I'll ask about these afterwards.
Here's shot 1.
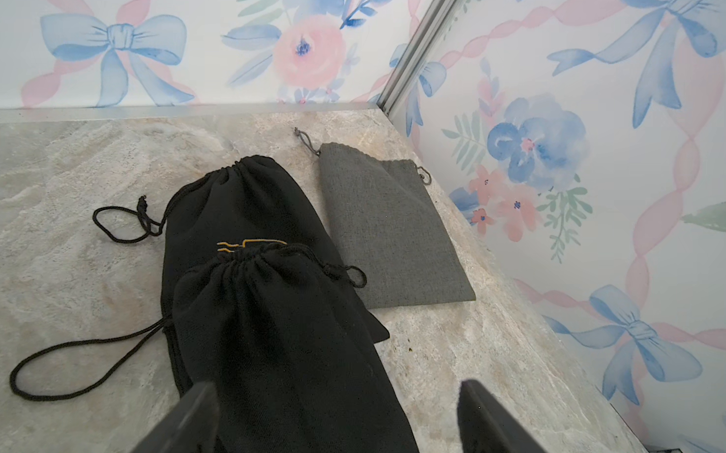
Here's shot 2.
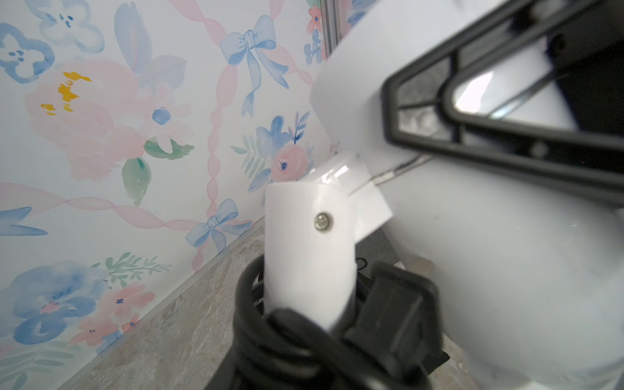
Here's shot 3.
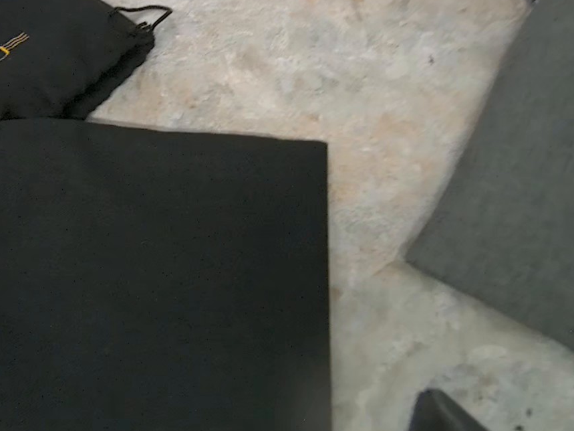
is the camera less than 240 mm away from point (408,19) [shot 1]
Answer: No.
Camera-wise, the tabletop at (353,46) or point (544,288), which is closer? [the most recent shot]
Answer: Point (544,288).
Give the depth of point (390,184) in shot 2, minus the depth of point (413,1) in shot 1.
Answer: -476 mm.
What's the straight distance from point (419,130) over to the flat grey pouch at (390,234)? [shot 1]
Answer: Approximately 353 mm.
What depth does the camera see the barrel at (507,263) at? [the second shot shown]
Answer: Approximately 64 mm.
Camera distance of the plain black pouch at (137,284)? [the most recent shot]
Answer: Approximately 284 mm.
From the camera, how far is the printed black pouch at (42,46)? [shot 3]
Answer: Approximately 356 mm.
